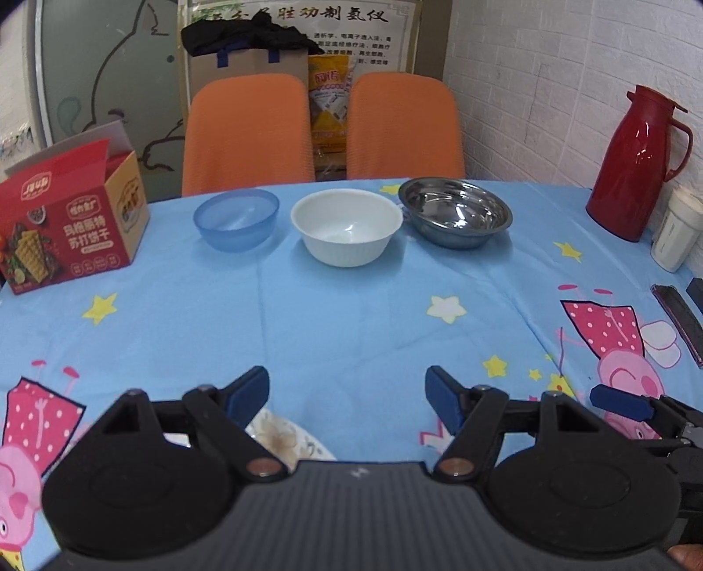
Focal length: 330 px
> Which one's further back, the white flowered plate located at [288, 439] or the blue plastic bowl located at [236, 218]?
the blue plastic bowl
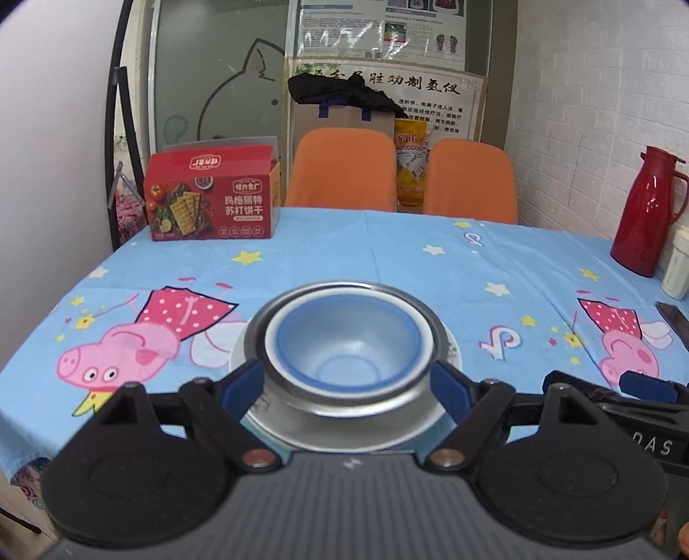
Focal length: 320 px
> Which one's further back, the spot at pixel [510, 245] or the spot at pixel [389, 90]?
the spot at pixel [389, 90]
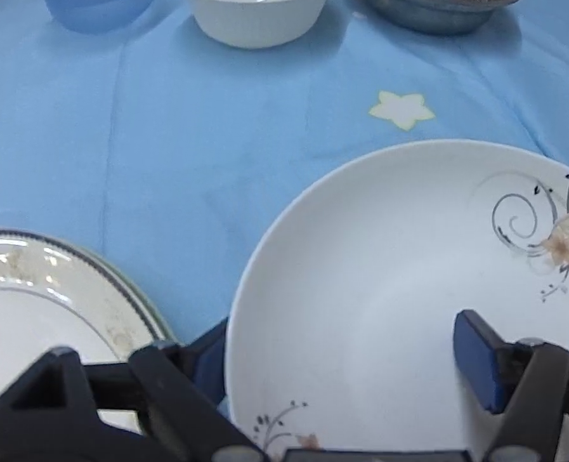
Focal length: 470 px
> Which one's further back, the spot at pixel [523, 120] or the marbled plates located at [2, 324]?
the spot at pixel [523, 120]
